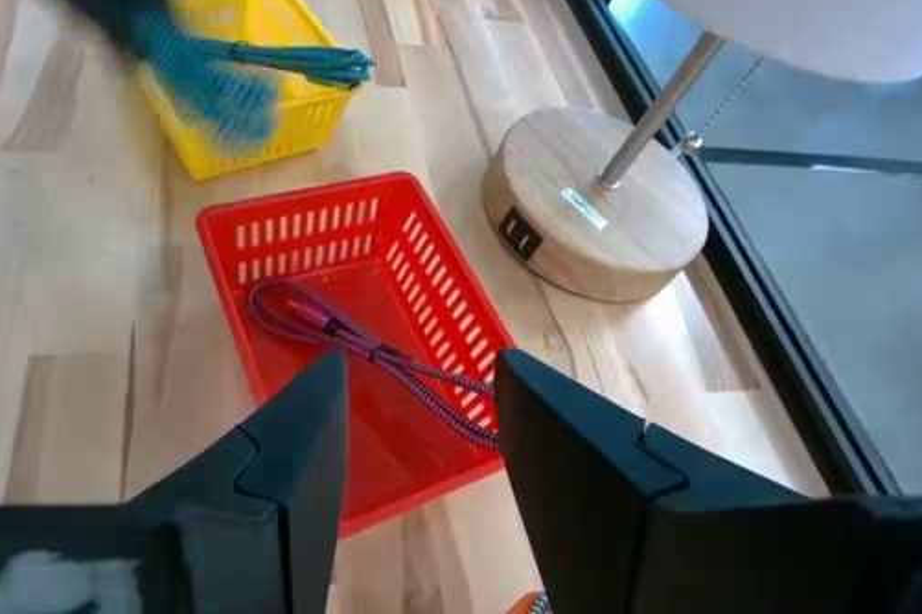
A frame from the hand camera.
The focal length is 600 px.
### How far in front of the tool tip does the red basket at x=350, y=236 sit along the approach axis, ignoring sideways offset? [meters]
About 0.209 m along the axis.

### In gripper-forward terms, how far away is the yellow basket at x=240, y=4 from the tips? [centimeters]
Close to 37.1 cm.

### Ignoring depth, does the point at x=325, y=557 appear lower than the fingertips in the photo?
Yes.

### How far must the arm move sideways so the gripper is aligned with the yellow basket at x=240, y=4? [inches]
Roughly 4.3 in left for the yellow basket at x=240, y=4.

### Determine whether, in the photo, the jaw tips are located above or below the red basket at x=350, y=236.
In the photo, the jaw tips are below the red basket at x=350, y=236.

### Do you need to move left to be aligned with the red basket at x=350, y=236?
yes

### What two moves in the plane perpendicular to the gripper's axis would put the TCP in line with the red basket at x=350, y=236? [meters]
In gripper coordinates, pointing the fingers straight at the red basket at x=350, y=236 calls for a shift of 0.025 m left and 0.034 m down.

